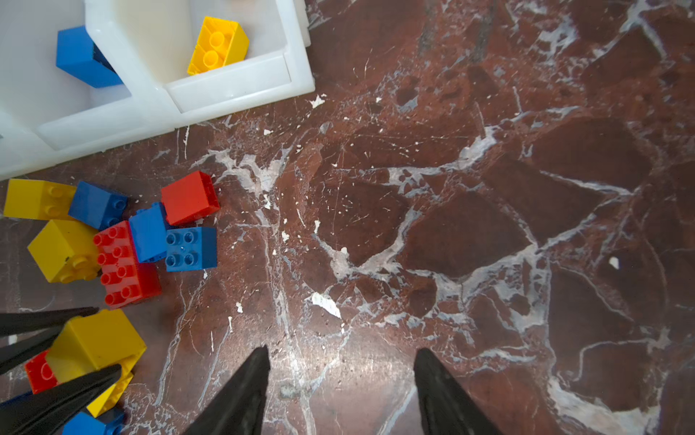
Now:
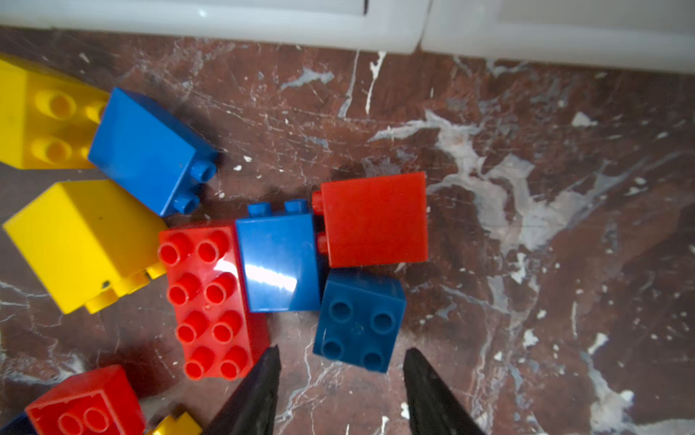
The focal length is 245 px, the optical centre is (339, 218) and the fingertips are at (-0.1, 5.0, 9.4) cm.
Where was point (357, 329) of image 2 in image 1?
[180, 249]
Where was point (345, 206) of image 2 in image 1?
[170, 195]
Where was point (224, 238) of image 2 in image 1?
[123, 228]
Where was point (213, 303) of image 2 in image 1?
[116, 261]
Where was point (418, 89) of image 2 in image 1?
[202, 143]
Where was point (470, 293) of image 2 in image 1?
[250, 223]
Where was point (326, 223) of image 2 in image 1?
[165, 206]
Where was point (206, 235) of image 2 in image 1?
[114, 228]
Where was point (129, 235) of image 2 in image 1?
[82, 240]
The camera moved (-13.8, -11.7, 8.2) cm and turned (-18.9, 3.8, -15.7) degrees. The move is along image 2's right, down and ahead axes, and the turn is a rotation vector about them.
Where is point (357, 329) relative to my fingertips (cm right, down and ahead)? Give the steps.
In image 1: (180, 249)
Lens distortion: small
Without the rotation = (180, 249) rotated by (18.9, -3.8, 15.7) degrees = (157, 116)
Shift in y = 116 - 329 = -213 px
Pixels from centre = 116 - 218 = -102 px
Depth = (focal length * move down - pixels from centre * move ahead) / shift = (245 * (-11.7) - (-102) * 8.2) / (-213) = (-2866.5 - (-836.4)) / (-213) = -2030.1 / (-213) = 9.5 cm
Right of the camera ~ 0.7 cm
Down from the camera ~ 4.1 cm
From the fingertips = (right, down, depth) - fingertips = (0.7, 4.1, 9.5) - (-0.1, 5.0, 9.4) = (0.8, -0.9, 0.1) cm
Is that point where the fingertips would close? maybe
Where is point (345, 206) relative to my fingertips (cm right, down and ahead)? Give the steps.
In image 1: (170, 195)
Lens distortion: small
Without the rotation = (170, 195) rotated by (18.9, -3.8, 15.7) degrees = (148, 46)
Shift in x = 148 - 345 = -197 px
Pixels from centre = 148 - 339 = -191 px
Depth = (focal length * move right - pixels from centre * move ahead) / shift = (245 * (-13.8) - (-191) * 8.2) / (-197) = (-3381 - (-1566.2)) / (-197) = -1814.8 / (-197) = 9.2 cm
Right of the camera = (x - centre x) * depth / focal length = (345 - 339) * 9.2 / 245 = 0.2 cm
Down from the camera = (y - centre y) * depth / focal length = (206 - 218) * 9.2 / 245 = -0.5 cm
From the fingertips = (right, down, depth) - fingertips = (0.2, -0.5, 9.2) - (-0.1, 5.0, 9.4) = (0.3, -5.5, -0.2) cm
Is that point where the fingertips would close? no
